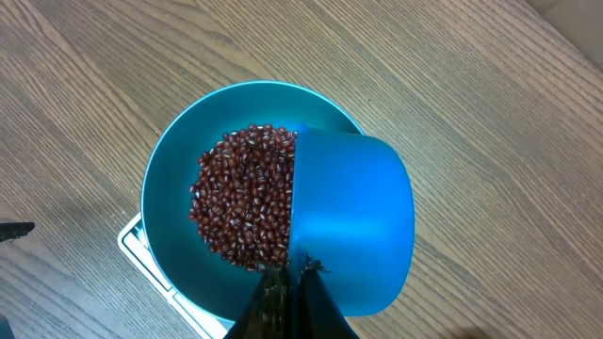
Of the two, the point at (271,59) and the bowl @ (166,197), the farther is the point at (271,59).
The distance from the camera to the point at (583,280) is 308 mm.
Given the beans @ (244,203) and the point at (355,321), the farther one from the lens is the point at (355,321).
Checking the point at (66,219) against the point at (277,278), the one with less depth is the point at (277,278).
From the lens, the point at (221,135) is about 260 mm away.
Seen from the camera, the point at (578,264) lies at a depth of 309 mm.
